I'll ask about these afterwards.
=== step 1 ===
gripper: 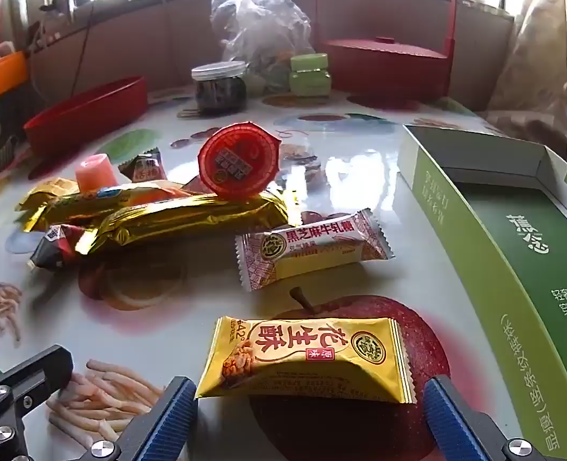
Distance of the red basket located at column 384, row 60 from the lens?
41.1cm
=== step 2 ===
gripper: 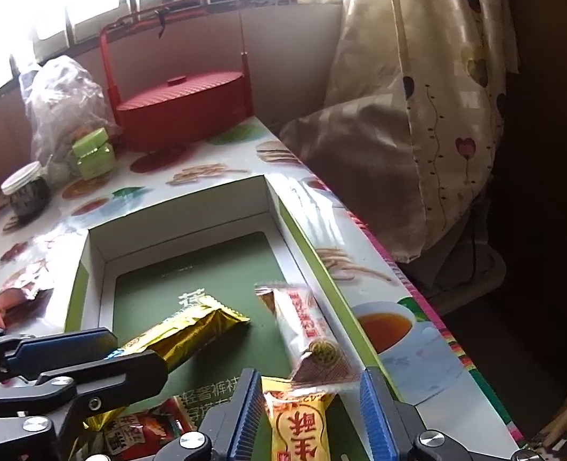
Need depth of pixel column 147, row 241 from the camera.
24.8cm
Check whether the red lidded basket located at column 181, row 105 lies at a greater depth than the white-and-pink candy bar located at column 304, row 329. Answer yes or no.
yes
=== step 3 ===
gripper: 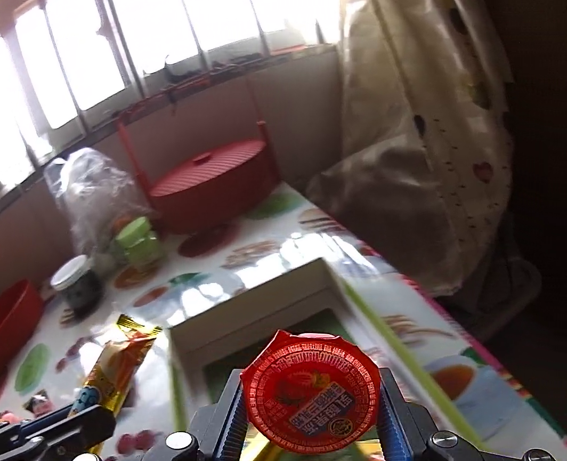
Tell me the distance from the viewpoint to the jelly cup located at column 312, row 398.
9.2cm
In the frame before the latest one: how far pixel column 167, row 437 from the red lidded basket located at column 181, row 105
41.6cm
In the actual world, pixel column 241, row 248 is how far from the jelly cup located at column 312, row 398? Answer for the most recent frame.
32.3cm
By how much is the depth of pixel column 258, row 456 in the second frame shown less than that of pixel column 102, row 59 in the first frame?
44.6cm
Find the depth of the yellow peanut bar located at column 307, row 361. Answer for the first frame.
10.0cm
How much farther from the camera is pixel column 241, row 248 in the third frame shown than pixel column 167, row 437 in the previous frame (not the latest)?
29.1cm
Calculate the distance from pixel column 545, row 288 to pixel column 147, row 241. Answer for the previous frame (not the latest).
88.9cm
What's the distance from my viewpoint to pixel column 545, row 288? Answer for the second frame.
64.3cm
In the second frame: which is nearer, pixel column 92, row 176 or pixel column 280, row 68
pixel column 92, row 176
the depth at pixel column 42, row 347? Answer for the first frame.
13.4cm
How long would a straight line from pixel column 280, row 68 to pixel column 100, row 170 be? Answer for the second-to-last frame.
44.7cm
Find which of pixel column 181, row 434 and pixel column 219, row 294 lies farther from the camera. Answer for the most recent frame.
pixel column 219, row 294
